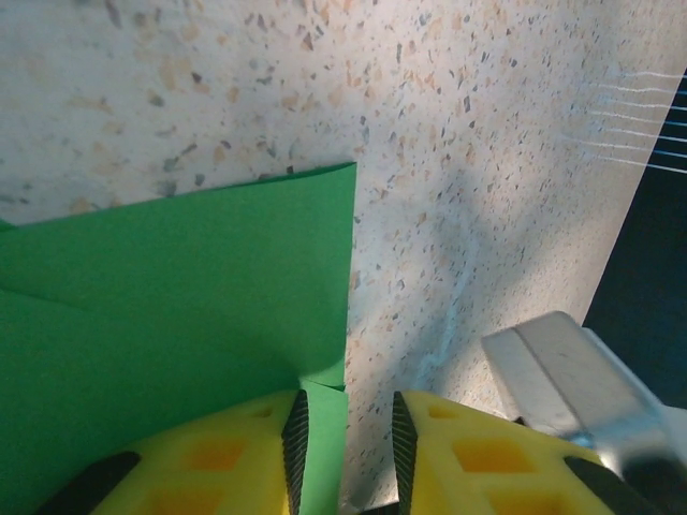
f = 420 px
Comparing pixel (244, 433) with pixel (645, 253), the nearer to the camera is pixel (244, 433).
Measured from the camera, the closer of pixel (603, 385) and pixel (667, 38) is pixel (603, 385).
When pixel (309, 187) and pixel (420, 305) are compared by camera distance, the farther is pixel (420, 305).
